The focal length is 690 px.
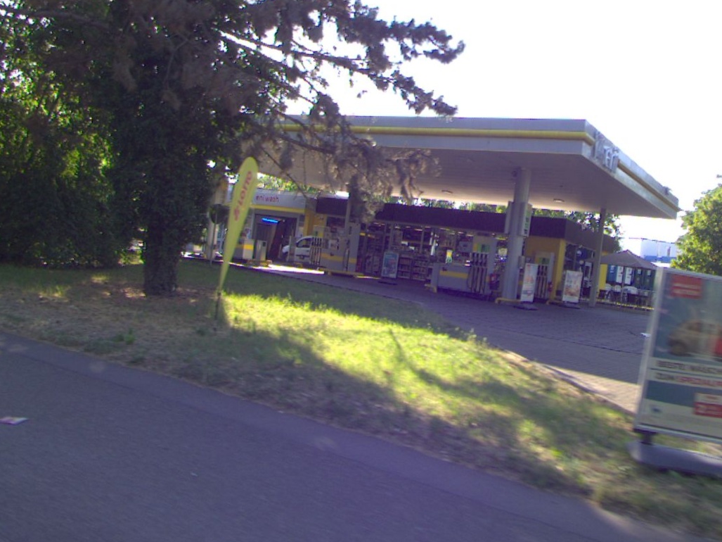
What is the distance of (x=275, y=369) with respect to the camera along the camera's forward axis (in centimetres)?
760

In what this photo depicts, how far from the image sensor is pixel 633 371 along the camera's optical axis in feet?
37.4

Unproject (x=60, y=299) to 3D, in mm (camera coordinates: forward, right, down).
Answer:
(11615, -4637, 427)

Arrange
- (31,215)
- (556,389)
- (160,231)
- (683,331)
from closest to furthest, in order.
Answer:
(683,331) → (556,389) → (160,231) → (31,215)

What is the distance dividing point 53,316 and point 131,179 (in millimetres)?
3826

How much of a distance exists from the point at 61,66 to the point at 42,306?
772cm

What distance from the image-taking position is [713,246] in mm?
47915

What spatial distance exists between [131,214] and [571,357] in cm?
838

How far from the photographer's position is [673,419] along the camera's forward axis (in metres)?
5.19

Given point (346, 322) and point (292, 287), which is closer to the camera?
point (346, 322)

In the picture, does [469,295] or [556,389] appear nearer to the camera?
[556,389]

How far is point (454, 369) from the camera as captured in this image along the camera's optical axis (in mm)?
8591

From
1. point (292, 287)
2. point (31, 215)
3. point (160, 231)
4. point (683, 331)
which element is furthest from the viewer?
point (292, 287)

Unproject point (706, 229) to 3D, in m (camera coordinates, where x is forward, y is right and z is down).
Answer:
(48.95, 25.78, -2.99)

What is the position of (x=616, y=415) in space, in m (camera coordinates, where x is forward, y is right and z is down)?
(6.97, 2.67, 1.45)

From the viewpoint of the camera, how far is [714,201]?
49.5 m

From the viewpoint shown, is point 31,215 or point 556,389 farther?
point 31,215

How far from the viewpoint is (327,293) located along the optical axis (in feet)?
59.5

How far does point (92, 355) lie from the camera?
26.1ft

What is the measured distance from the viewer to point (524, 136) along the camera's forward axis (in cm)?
2029

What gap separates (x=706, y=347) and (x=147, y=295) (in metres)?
10.7

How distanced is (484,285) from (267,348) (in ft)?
54.1

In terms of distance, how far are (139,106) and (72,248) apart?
5324mm
